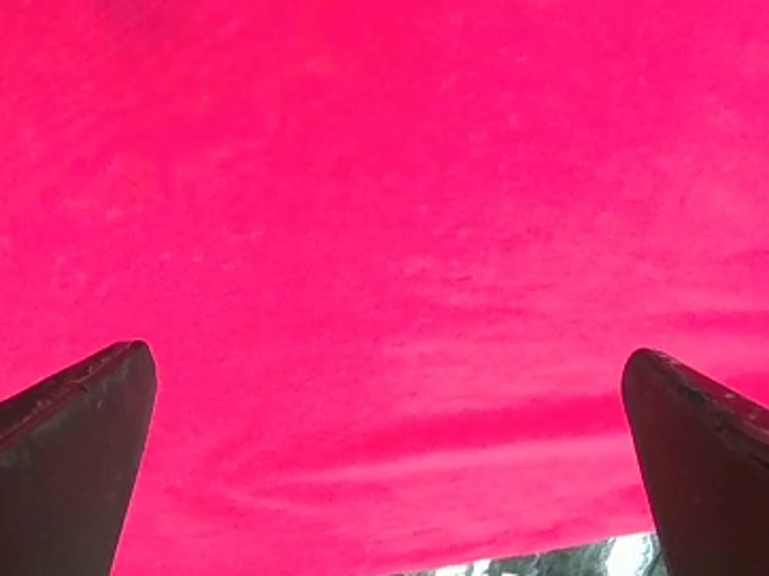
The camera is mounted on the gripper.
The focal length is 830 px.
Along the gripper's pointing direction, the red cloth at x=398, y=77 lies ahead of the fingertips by 9 cm.
